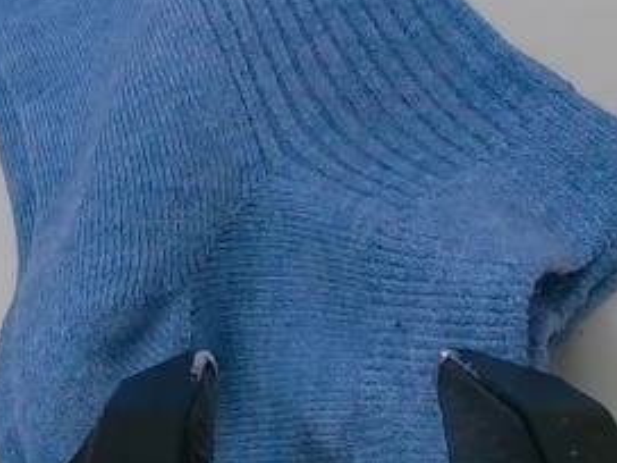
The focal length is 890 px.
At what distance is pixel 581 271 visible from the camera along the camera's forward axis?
0.118m

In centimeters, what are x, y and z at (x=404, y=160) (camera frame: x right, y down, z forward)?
(1.4, -1.0, 13.2)

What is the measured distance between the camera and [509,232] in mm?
116

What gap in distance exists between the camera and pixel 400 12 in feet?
0.476

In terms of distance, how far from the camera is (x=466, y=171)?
12.8 centimetres

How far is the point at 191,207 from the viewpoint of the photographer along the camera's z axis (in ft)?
0.426

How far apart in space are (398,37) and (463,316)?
53 mm

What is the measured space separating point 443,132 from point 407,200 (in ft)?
0.048

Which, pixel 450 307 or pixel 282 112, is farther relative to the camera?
pixel 282 112

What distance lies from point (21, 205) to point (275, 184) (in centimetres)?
5.2

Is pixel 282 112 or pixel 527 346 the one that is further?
pixel 282 112

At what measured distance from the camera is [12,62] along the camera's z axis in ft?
0.563

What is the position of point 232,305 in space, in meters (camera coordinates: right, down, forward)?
(-0.011, 0.011, 0.126)

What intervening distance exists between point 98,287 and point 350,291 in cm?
3.5

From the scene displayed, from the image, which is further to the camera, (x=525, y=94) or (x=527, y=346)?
(x=525, y=94)

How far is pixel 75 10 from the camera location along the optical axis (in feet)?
0.565

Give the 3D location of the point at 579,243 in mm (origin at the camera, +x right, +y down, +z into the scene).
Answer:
(35, 2, 116)

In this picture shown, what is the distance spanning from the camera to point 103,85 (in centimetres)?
15.6

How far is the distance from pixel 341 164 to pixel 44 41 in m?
0.073

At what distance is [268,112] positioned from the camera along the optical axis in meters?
0.139

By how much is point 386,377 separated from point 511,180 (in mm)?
34
